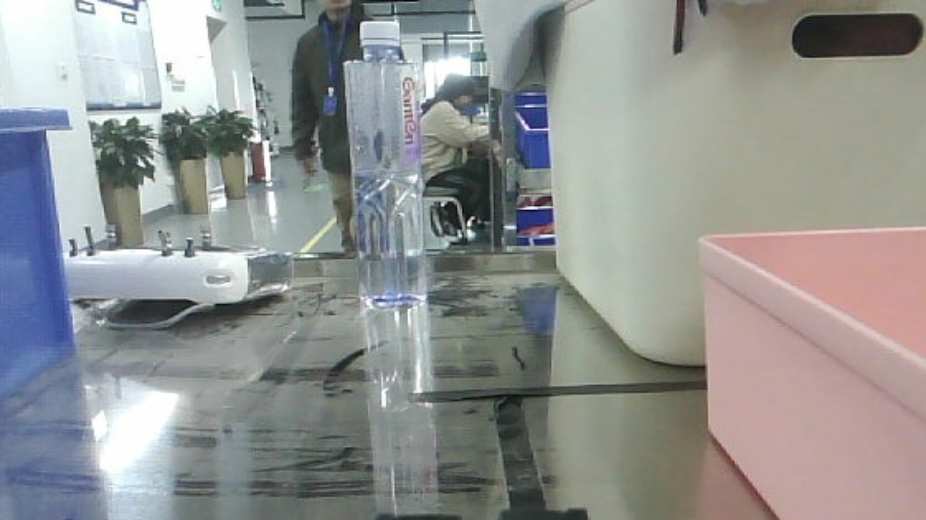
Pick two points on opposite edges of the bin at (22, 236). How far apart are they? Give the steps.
Physical size ≈ 16.1 cm
Edge pixels: (22, 109), (22, 383)
Size in the image = 383 − 109 = 274 px
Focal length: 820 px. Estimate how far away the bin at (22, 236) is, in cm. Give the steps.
Depth = focal length × physical size / size in the image = 820 × 16.1 / 274 = 48.2 cm
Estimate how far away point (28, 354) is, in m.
0.505
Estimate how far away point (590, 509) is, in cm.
35.2
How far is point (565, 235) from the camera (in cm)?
71.5
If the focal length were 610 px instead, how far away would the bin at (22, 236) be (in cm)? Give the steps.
Depth = focal length × physical size / size in the image = 610 × 16.1 / 274 = 35.8 cm
